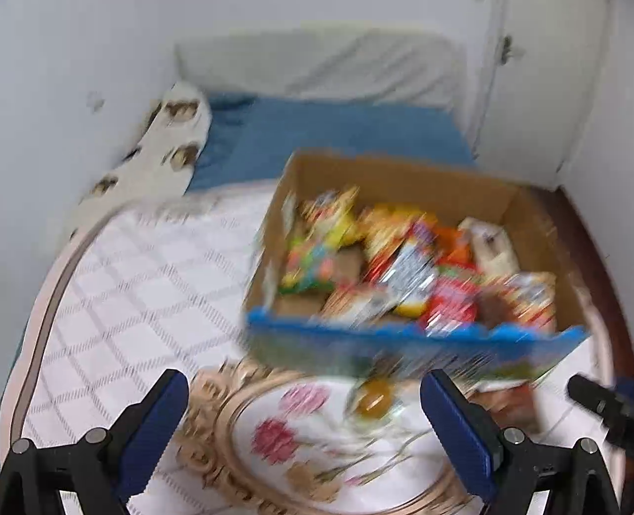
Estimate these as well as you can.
### If you measured straight from the point at (85, 125) to the point at (378, 177) with a ruler, what would you get?
1) 63.2 cm
2) 381.9 cm
3) 115.1 cm
4) 209.6 cm
3

### Which lies at the greater depth: the point at (280, 377) or the point at (378, 177)?
1) the point at (280, 377)
2) the point at (378, 177)
2

### So how far is the point at (450, 436) from the point at (212, 168)?
1) 57.4 cm
2) 26.5 cm
3) 124.2 cm
3

